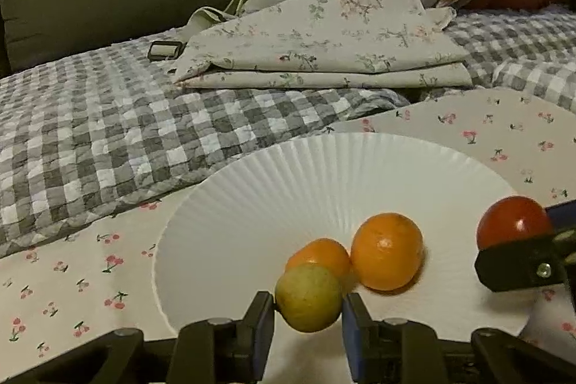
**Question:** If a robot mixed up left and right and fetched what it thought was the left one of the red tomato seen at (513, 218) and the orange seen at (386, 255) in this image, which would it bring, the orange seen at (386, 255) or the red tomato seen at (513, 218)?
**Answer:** The red tomato

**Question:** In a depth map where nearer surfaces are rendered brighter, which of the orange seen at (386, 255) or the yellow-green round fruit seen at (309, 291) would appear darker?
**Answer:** The orange

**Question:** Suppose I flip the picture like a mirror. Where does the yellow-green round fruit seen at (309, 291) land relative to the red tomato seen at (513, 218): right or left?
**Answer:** Right

